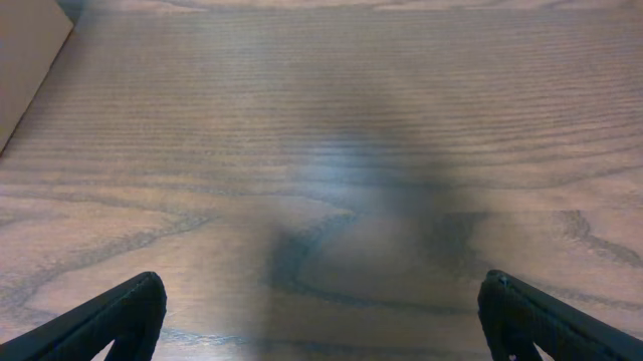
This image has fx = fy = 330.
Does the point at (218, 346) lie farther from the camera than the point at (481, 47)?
nope
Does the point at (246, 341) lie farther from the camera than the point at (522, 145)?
nope
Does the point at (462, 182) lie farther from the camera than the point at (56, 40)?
nope
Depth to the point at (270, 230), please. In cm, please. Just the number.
18.5
